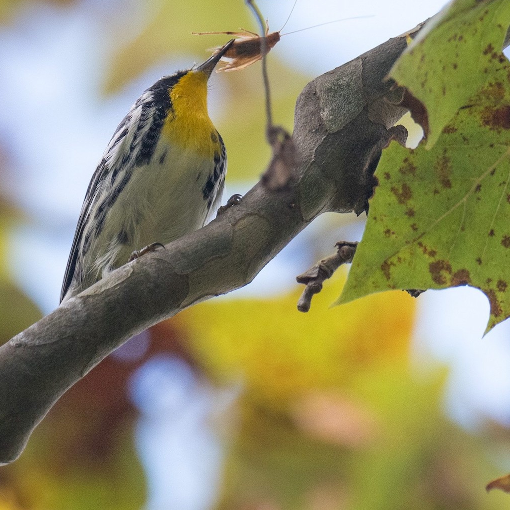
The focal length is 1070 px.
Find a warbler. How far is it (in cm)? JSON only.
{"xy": [151, 177], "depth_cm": 31.9}
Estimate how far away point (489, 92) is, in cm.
17.9
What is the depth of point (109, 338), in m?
0.189
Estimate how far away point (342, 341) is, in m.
0.272
